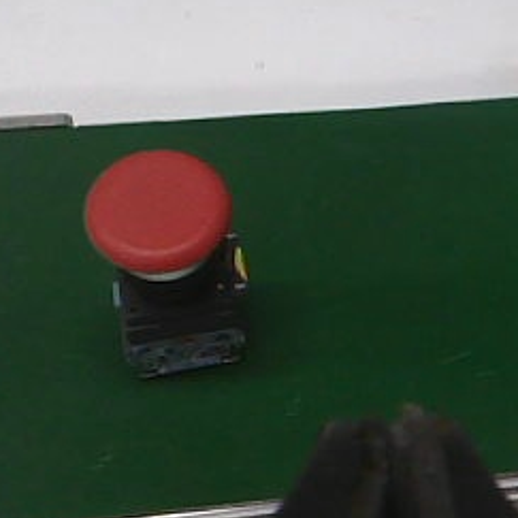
### What's the actual width across the red button at (x=156, y=212) (m)?
0.039

### Estimate how far from the lens the red button at (x=156, y=212) is. Give it in m.
0.284

